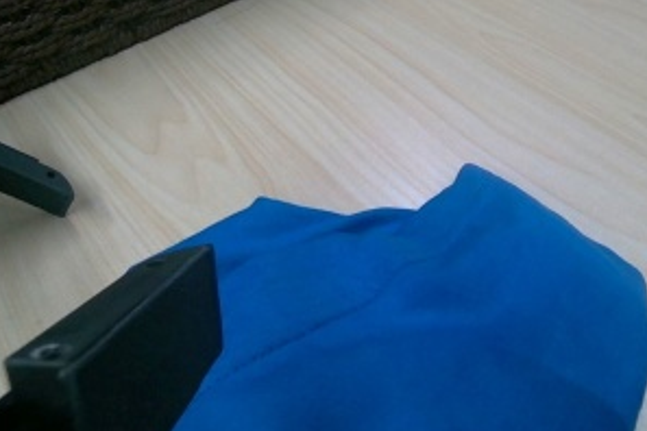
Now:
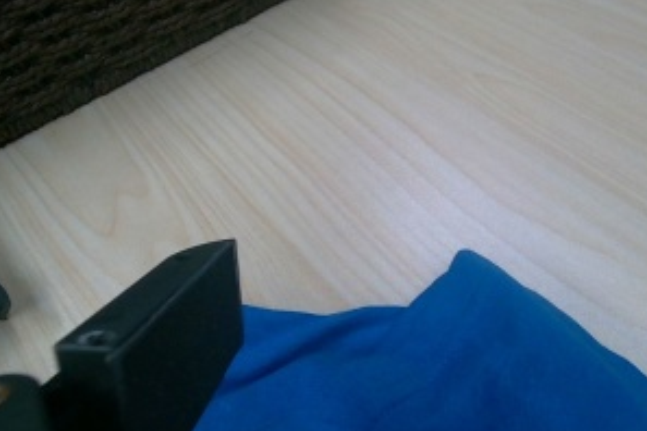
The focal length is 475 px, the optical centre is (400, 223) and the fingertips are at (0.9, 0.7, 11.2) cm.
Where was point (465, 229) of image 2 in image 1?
[469, 153]
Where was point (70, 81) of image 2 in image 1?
[117, 24]
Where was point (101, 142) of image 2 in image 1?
[143, 79]
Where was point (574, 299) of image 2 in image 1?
[563, 208]
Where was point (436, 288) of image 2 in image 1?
[443, 196]
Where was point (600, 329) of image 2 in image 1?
[586, 229]
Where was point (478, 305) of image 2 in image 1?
[481, 211]
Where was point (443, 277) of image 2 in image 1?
[449, 188]
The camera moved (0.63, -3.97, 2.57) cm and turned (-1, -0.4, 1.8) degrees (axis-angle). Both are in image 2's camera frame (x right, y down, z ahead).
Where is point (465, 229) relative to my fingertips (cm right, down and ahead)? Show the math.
Same point in image 1: (469, 153)
Lens distortion: small
Without the rotation = (469, 153) rotated by (1, 0.4, -1.8) degrees = (470, 142)
Parallax in y = 142 - 229 = -87 px
Pixels from centre = 142 - 223 = -81 px
Depth = (focal length * move down - pixels from centre * move ahead) / parallax = (475 * (-3.97) - (-81) * 2.57) / (-87) = (-1885.75 - (-208.17)) / (-87) = -1677.58 / (-87) = 19.3 cm
Right of the camera = (x - centre x) * depth / focal length = (465 - 400) * 19.3 / 475 = 2.6 cm
Down from the camera = (y - centre y) * depth / focal length = (229 - 223) * 19.3 / 475 = 0.2 cm
Offset = (right, down, depth) - fingertips = (2.6, 0.2, 19.3) - (0.9, 0.7, 11.2) = (1.7, -0.5, 8.1) cm
Is that point where the fingertips would close? no
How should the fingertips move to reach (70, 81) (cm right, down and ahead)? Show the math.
Same point in image 1: (117, 24)
Lens distortion: small
Without the rotation = (117, 24) rotated by (1, 0.4, -1.8) degrees = (113, 24)
Parallax in y = 24 - 81 = -57 px
Pixels from centre = 24 - 223 = -199 px
Depth = (focal length * move down - pixels from centre * move ahead) / parallax = (475 * (-3.97) - (-199) * 2.57) / (-57) = (-1885.75 - (-511.43)) / (-57) = -1374.32 / (-57) = 24.1 cm
Right of the camera: about -16.9 cm
Down from the camera: about -7.3 cm
Offset = (right, down, depth) - fingertips = (-16.9, -7.3, 24.1) - (0.9, 0.7, 11.2) = (-17.8, -8.0, 12.9) cm
Is that point where the fingertips would close? no
